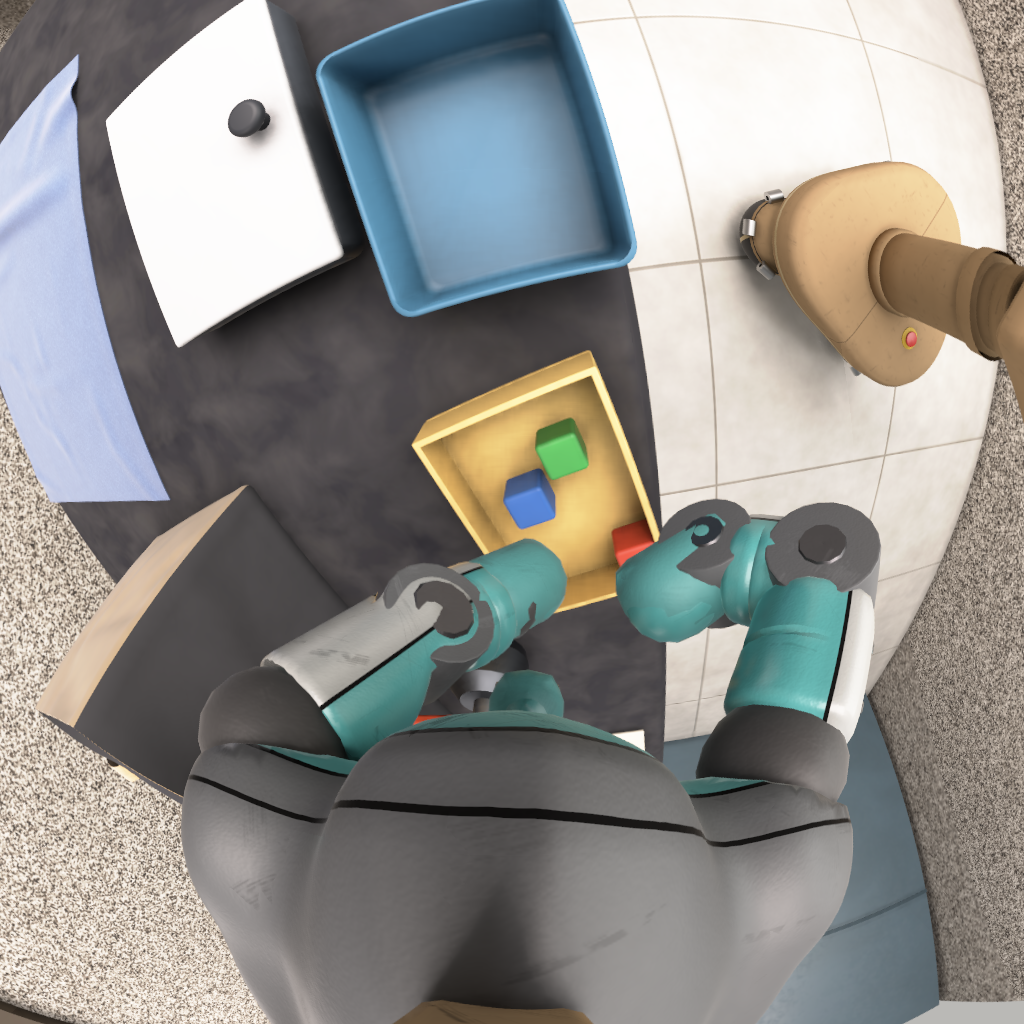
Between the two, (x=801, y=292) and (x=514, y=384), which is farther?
(x=801, y=292)

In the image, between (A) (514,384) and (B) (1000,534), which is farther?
(B) (1000,534)

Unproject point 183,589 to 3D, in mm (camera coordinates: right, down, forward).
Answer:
(-213, 50, 225)

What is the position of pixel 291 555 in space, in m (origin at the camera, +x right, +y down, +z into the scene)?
(-0.184, 0.036, 0.333)

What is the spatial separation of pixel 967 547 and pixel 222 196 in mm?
2131

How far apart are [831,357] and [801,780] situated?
3.970ft

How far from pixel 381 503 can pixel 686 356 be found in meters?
0.87

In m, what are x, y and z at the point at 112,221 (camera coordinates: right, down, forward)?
(-0.299, -0.218, 0.175)

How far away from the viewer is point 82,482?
0.33 m

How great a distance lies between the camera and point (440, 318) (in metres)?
0.23

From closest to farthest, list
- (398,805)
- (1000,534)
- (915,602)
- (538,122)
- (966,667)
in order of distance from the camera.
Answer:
(398,805) < (538,122) < (1000,534) < (966,667) < (915,602)

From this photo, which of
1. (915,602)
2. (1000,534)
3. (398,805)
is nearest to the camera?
(398,805)

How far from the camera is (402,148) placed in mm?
169

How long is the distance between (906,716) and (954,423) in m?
1.53

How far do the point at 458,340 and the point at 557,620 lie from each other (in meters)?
0.25

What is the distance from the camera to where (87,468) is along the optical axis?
314 millimetres

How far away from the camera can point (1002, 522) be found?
82.3 cm

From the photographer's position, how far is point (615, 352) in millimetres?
234

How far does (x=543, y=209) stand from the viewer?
0.19 metres

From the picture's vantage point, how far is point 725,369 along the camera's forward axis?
92.8cm

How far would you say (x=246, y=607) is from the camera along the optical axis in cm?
27.7

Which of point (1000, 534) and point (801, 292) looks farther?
point (1000, 534)

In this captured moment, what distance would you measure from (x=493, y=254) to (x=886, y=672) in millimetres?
2687
